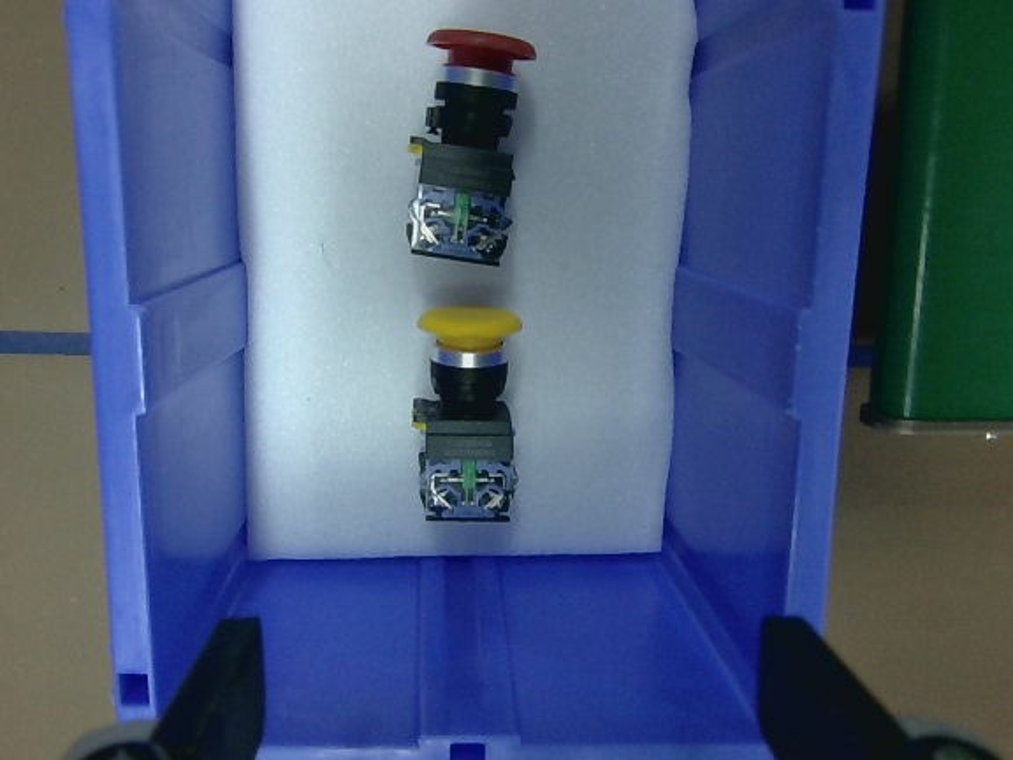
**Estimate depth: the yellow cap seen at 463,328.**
approx. 29.6 cm

